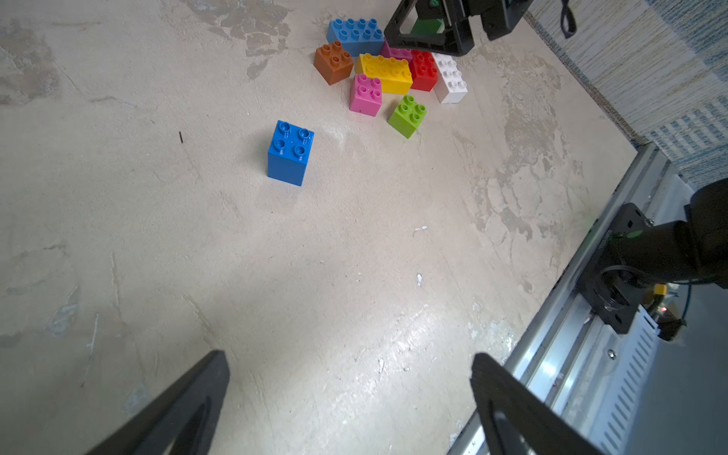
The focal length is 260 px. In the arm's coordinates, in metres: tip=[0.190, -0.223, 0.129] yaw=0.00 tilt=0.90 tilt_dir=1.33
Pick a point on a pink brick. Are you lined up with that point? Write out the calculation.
Pink brick: pixel (365, 100)
Where the gripper would land, going straight down: (310, 348)
Gap right in the picture: about 0.042 m
Gap up in the picture: about 0.224 m
Picture right, in the arm's axes = (cos(yaw), sin(yaw)) = (cos(0.00), sin(0.00)) = (1.000, 0.000)
Picture up, in the arm's axes = (-sin(yaw), cos(yaw)) = (0.000, 1.000)
Move = gap right * picture right + gap up * picture up = 0.042 * (1.000, 0.000) + 0.224 * (0.000, 1.000) = (0.042, 0.224) m
Target = tip + move = (0.190, -0.223) + (0.042, 0.224) = (0.232, 0.001) m
Length of the move = sqrt(0.042^2 + 0.224^2) = 0.228 m
Lined up (within 0.02 m)? 0.228 >= 0.02, so no
